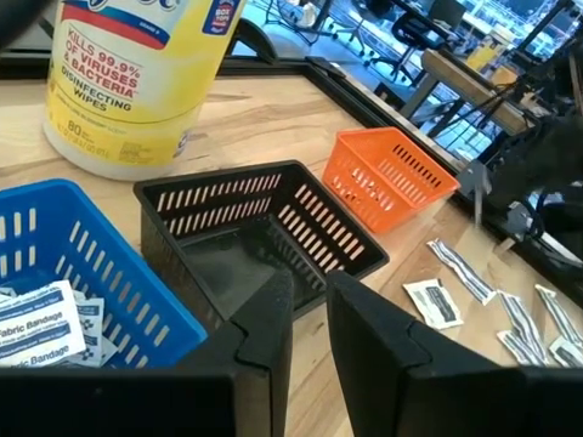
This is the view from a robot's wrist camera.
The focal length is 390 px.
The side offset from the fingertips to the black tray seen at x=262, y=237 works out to 2.2 centimetres to the left.
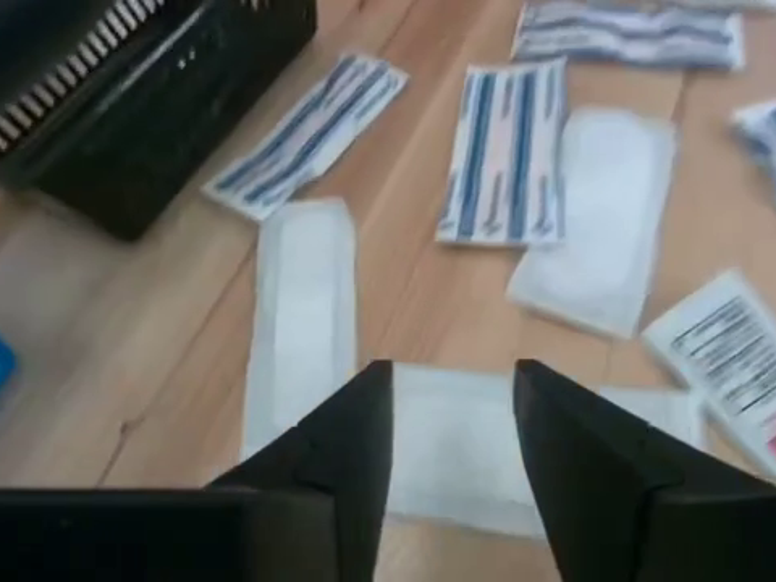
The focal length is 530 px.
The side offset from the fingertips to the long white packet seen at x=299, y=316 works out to 4.6 centimetres to the left.
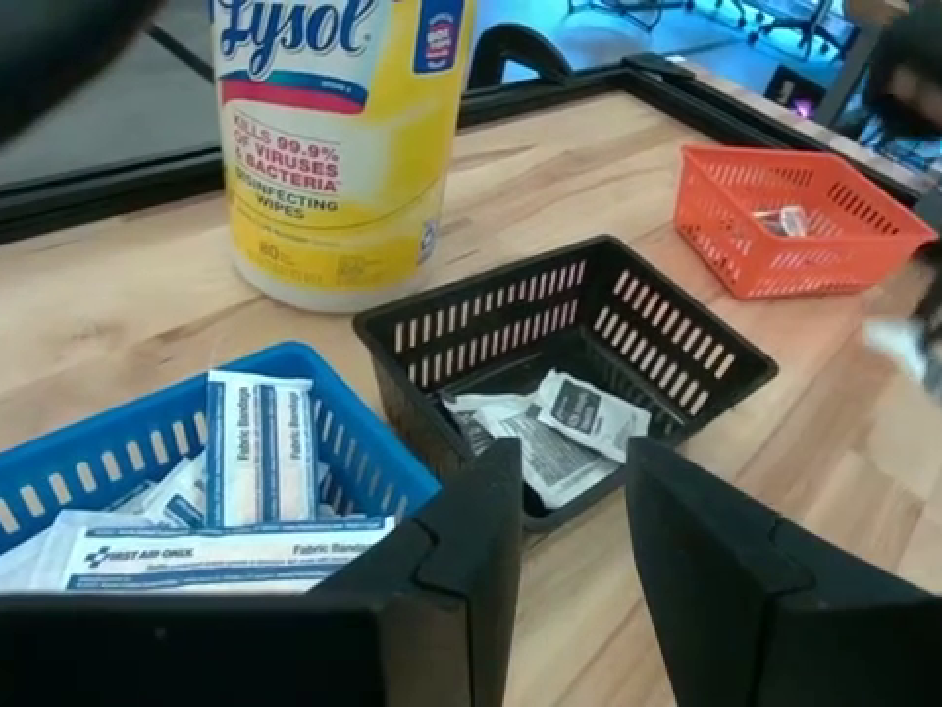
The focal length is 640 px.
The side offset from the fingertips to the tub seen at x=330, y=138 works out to 8.9 centimetres to the left.
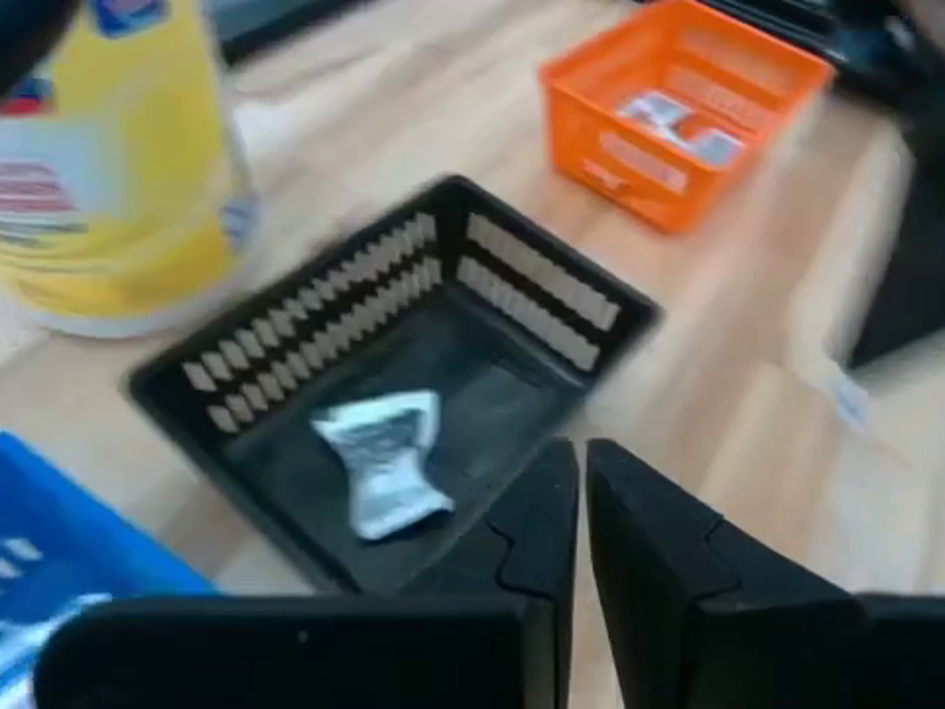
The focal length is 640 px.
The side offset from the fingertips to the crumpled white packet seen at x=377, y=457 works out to 6.9 centimetres to the left.
